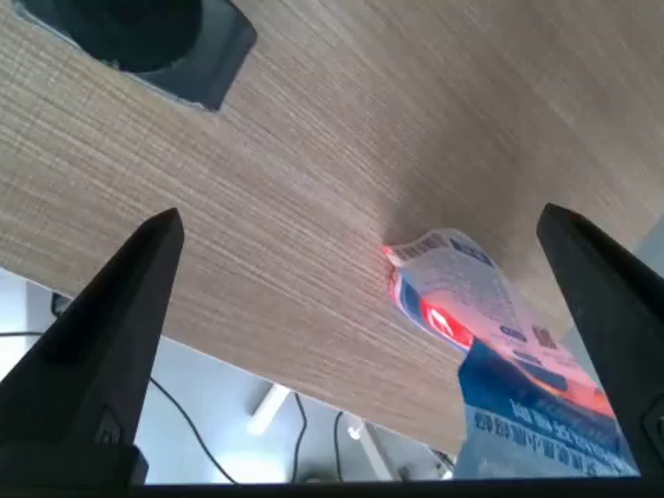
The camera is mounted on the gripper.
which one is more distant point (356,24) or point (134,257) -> point (356,24)
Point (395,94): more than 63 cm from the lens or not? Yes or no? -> no
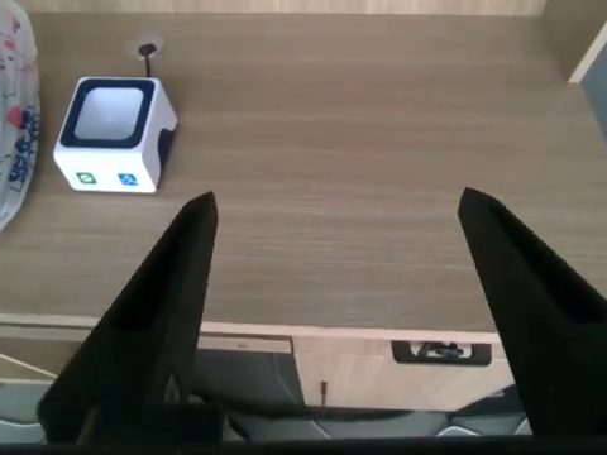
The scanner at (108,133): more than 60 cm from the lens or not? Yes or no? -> no
